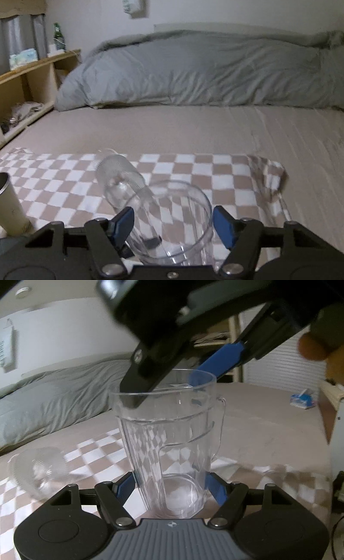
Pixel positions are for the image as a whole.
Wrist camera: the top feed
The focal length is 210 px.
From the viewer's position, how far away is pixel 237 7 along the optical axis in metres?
1.053

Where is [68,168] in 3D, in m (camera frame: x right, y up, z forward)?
(-0.248, -0.065, 0.445)

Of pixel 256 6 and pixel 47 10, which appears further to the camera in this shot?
pixel 47 10

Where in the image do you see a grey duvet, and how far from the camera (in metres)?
(211, 70), 0.951 metres

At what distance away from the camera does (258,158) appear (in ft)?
1.582

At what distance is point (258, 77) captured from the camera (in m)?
0.921

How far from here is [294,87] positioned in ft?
2.843

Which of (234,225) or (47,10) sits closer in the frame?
(234,225)

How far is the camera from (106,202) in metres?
0.347

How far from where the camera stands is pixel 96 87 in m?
0.990

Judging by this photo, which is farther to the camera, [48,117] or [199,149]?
[48,117]

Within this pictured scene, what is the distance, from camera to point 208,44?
1053 mm

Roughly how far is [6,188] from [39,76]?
1111 mm

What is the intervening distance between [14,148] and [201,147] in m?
0.709

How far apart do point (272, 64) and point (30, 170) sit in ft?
3.665

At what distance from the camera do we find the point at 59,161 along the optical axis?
1.560 feet

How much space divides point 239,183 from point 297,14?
1.322m

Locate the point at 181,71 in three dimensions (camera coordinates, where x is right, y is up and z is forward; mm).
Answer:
(44, 334, 959)
